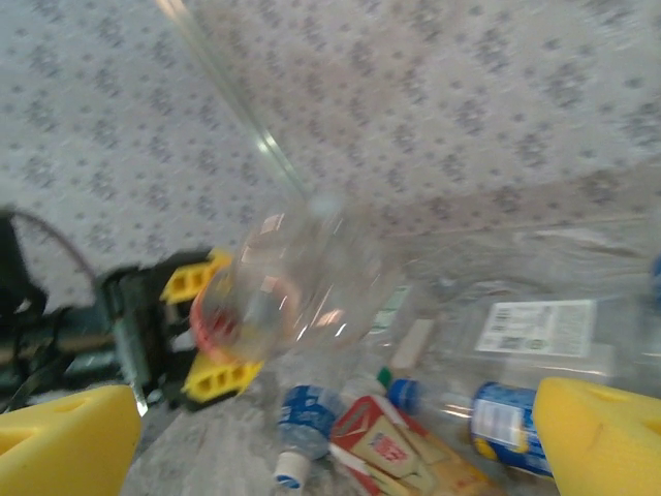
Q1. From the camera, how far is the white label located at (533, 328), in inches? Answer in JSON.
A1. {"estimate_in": 13}

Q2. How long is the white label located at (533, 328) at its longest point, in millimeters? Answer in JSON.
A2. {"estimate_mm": 85}

